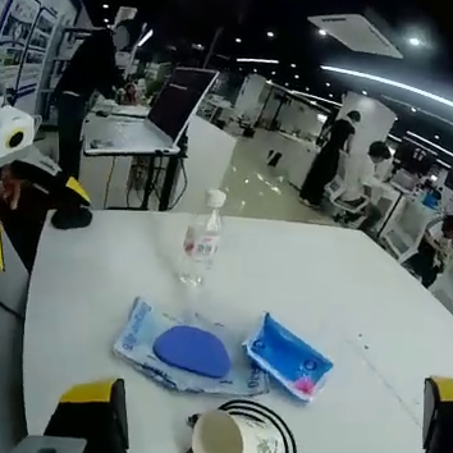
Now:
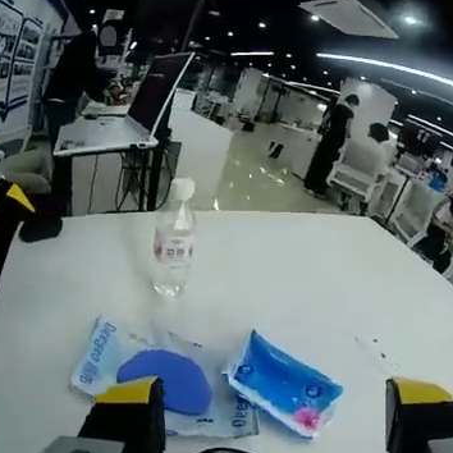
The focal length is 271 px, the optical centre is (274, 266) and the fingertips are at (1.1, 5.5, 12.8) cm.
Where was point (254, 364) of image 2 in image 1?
[266, 341]
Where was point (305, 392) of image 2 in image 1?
[303, 365]
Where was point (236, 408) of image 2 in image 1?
[251, 373]
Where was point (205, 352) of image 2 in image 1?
[225, 330]
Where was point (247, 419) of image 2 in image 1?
[260, 381]
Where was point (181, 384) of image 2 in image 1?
[207, 354]
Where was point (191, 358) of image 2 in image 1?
[214, 334]
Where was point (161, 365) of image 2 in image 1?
[190, 338]
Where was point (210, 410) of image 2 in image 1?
[230, 374]
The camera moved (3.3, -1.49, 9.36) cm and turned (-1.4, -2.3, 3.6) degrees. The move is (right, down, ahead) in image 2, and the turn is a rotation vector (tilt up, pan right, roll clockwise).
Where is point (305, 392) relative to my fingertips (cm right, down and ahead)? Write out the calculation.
Same point in image 1: (303, 365)
Lens distortion: too large to triangulate
Depth by eye ≈ 29.6 cm
Right of the camera ≈ 3.7 cm
Down from the camera ≈ 15.0 cm
From the fingertips = (right, down, depth) - fingertips = (3.7, 15.0, 29.6) - (1.1, 5.5, 12.8) = (2.6, 9.5, 16.8) cm
Between the fingers? no
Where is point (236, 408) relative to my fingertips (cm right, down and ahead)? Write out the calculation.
Same point in image 1: (251, 373)
Lens distortion: too large to triangulate
Depth by eye ≈ 26.8 cm
Right of the camera ≈ -4.2 cm
Down from the camera ≈ 15.8 cm
From the fingertips = (right, down, depth) - fingertips = (-4.2, 15.8, 26.8) - (1.1, 5.5, 12.8) = (-5.3, 10.3, 14.0) cm
Between the fingers? no
